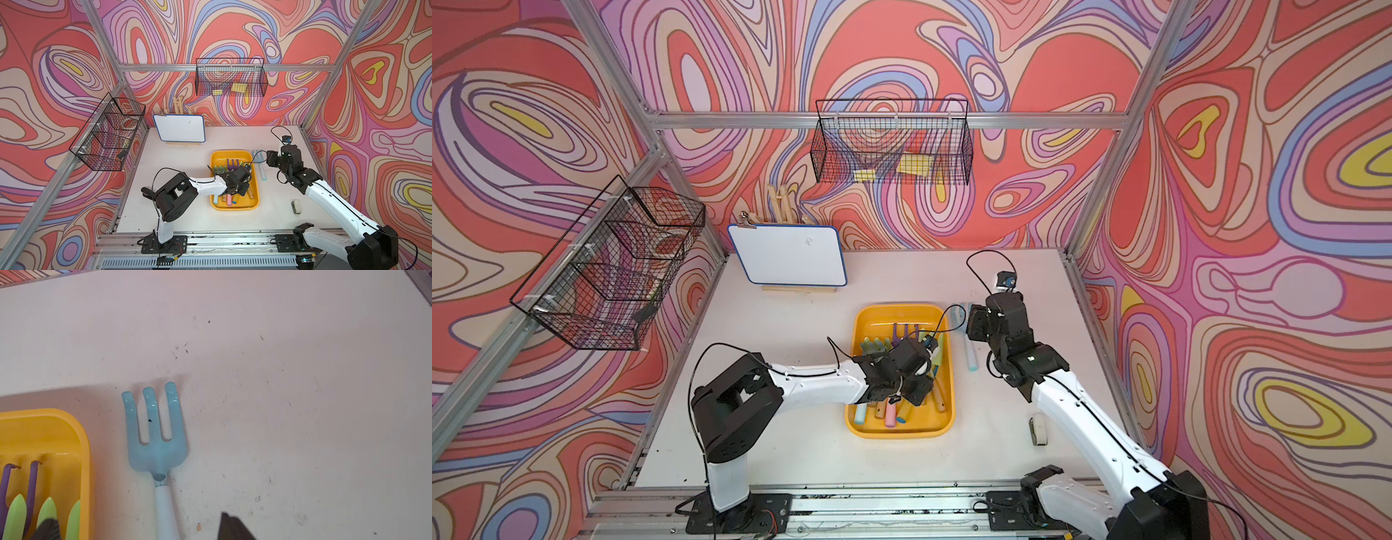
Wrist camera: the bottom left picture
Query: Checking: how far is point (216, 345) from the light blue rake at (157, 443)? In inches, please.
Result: ~5.9 inches
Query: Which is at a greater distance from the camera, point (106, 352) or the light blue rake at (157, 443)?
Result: point (106, 352)
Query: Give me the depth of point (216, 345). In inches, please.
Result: ~15.6 inches
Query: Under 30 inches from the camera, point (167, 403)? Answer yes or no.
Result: yes
